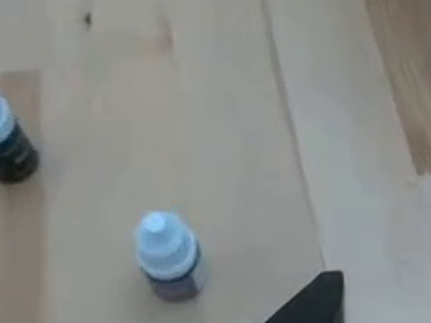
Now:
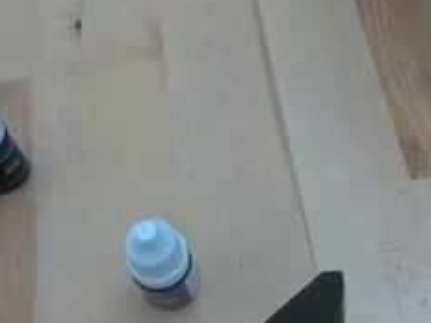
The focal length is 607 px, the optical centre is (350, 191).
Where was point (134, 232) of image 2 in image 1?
[144, 224]
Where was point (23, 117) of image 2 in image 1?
[32, 110]
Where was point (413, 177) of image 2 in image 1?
[419, 172]
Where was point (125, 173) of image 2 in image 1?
[133, 166]
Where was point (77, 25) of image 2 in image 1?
[86, 18]
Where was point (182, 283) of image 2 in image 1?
[190, 274]
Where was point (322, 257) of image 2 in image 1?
[328, 251]
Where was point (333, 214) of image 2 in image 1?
[340, 209]
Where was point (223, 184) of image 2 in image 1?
[231, 178]
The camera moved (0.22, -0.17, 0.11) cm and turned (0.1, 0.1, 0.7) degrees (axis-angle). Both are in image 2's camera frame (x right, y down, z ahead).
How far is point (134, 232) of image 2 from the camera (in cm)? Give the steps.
Same point in image 1: (144, 224)
Lens distortion: small
Corrected for the turn = (144, 224) rotated by (-0.1, -0.1, -0.7) degrees = (143, 228)
Parallax in x = 143 - 134 = 9 px, too small to triangulate
Depth ≈ 16.8 cm
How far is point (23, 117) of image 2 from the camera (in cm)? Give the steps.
Same point in image 1: (32, 110)
Lens distortion: small
Corrected for the turn = (32, 110) rotated by (-0.1, -0.1, -0.7) degrees = (30, 115)
Parallax in x = 30 - 23 = 7 px, too small to triangulate
Depth ≈ 23.2 cm
